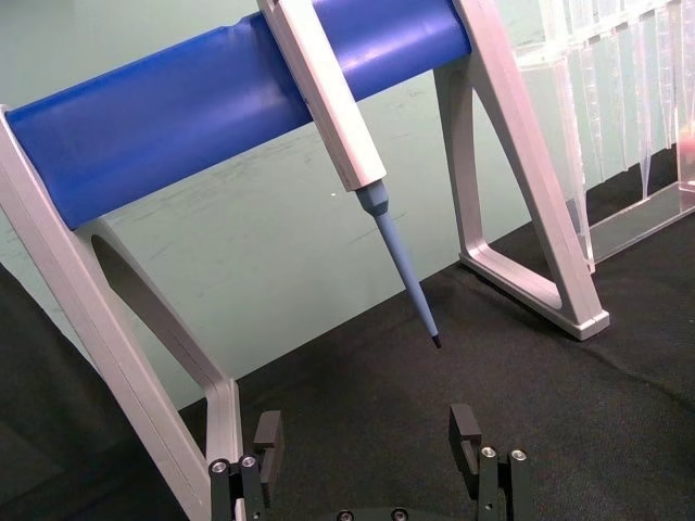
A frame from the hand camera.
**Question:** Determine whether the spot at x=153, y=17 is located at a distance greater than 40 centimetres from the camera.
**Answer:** yes

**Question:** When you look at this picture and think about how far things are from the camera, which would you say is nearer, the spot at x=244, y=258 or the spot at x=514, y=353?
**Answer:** spot at x=514, y=353

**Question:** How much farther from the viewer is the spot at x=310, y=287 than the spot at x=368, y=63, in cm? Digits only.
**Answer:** 47

